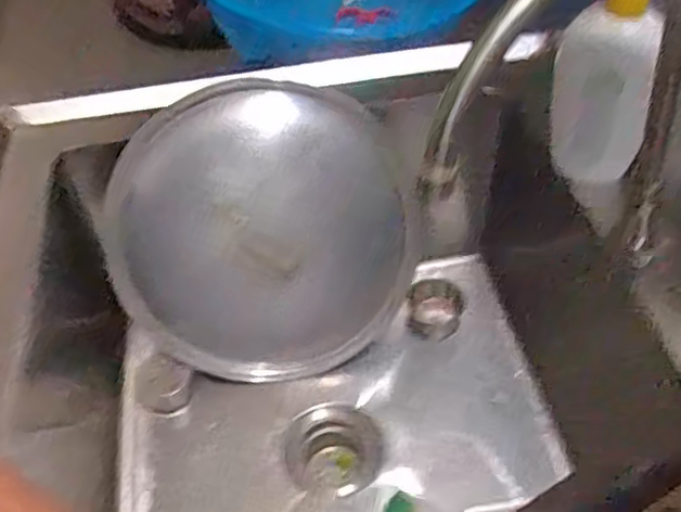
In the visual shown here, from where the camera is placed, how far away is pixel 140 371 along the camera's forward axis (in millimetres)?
838

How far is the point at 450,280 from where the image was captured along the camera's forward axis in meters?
0.921

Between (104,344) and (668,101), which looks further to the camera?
(104,344)

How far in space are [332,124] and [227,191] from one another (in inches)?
5.30

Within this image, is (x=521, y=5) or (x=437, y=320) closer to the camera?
(x=521, y=5)

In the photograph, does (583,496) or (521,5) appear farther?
(583,496)

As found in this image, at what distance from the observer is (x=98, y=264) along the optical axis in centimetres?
81.2

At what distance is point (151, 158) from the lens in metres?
0.758

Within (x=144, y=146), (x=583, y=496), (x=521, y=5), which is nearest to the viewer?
(x=521, y=5)

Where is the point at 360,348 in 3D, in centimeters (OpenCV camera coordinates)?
(2.4, 11.2, 86.6)

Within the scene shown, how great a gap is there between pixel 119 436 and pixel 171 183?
30.9 centimetres

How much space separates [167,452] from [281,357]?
0.174 metres

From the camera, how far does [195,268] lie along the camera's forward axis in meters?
0.810

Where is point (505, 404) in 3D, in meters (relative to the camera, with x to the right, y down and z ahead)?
(0.193, 0.173, 0.834)

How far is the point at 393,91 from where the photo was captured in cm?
80.0

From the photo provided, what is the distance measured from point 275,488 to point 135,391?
20.1 centimetres

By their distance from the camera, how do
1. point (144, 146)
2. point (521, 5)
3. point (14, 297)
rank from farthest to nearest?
point (14, 297) → point (144, 146) → point (521, 5)

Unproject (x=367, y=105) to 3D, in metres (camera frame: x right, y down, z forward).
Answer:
(0.029, -0.166, 0.790)

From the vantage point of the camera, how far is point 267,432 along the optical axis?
84.2 centimetres

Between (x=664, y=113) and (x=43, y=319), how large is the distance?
69.2 cm

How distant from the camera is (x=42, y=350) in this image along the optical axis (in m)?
0.842

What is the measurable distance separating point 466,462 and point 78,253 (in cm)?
49.6

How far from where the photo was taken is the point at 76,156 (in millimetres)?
765
